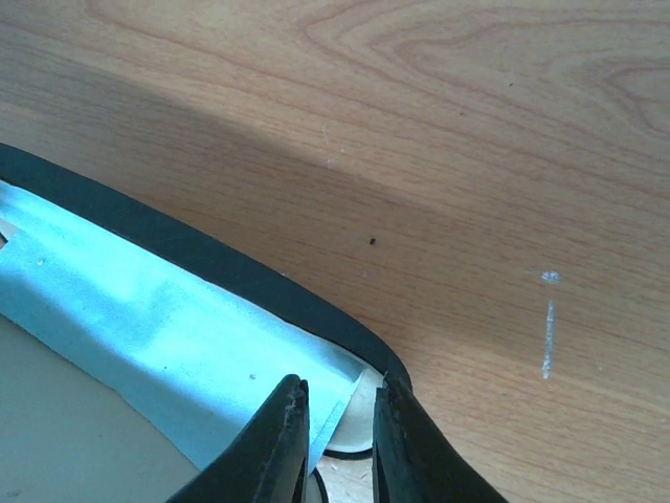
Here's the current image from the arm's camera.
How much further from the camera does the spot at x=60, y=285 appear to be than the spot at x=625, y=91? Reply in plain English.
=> Along the optical axis, the spot at x=60, y=285 lies beyond the spot at x=625, y=91 by 2.5 cm.
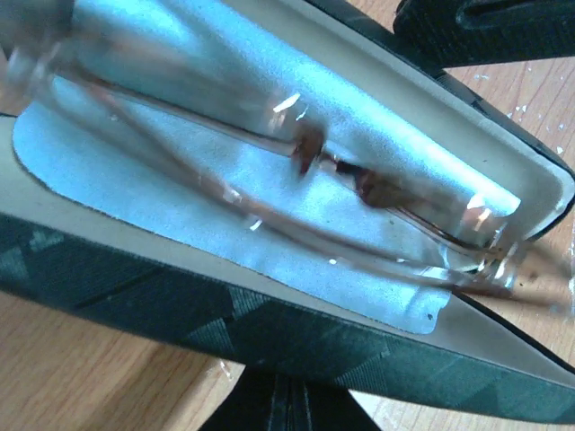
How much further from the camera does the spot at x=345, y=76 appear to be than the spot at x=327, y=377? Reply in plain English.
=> Along the optical axis, the spot at x=345, y=76 lies beyond the spot at x=327, y=377 by 2.2 cm.
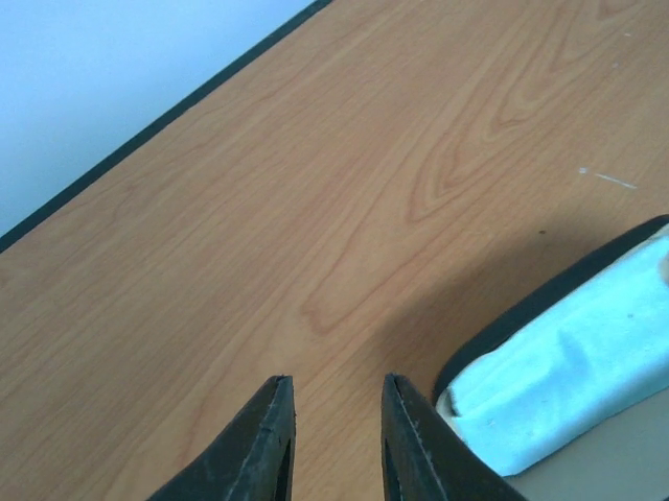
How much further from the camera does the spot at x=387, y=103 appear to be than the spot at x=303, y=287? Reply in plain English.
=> Along the optical axis, the spot at x=387, y=103 lies beyond the spot at x=303, y=287 by 5.7 cm.
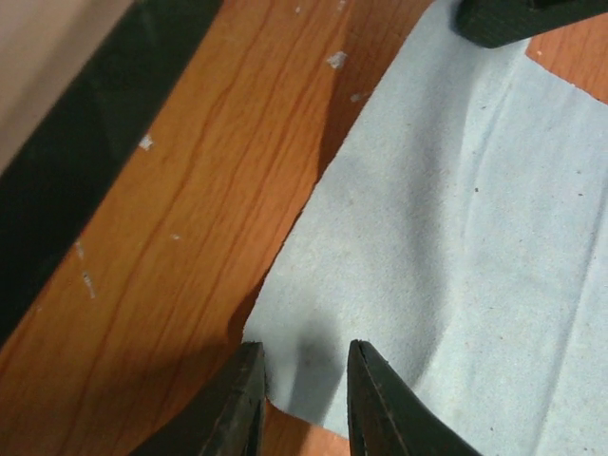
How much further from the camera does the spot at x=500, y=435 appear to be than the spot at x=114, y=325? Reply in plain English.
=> Along the optical axis, the spot at x=500, y=435 lies beyond the spot at x=114, y=325 by 2.0 cm.
